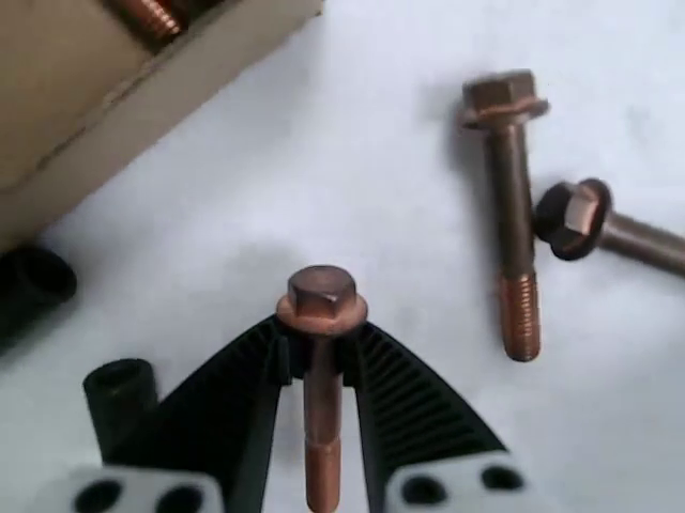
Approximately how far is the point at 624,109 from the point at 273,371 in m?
0.108

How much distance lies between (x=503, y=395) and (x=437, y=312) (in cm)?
3.5

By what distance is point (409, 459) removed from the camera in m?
0.083

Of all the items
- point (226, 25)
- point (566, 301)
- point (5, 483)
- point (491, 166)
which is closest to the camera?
point (226, 25)

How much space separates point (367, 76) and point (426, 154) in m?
0.025

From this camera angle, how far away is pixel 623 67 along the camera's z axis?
0.391ft

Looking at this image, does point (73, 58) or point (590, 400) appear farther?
point (590, 400)

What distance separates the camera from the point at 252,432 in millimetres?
89

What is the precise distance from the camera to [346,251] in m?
0.136

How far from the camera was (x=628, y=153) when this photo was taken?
125mm

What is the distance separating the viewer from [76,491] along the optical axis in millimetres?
71

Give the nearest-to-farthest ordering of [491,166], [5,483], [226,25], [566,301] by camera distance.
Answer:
[226,25] < [491,166] < [566,301] < [5,483]

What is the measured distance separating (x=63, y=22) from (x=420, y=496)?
0.429 feet

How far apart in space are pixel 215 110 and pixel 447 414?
0.302ft

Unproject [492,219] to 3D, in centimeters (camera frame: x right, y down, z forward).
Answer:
(4.1, -1.0, 13.1)

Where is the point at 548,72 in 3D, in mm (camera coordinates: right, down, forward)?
(51, -46, 120)

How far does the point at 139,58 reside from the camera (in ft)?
0.392

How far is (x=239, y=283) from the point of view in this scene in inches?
5.50

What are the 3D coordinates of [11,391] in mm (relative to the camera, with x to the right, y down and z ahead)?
(-105, 43, 153)

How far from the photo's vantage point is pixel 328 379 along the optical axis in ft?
0.398

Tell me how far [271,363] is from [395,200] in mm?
54

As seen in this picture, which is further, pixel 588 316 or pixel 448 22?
pixel 588 316
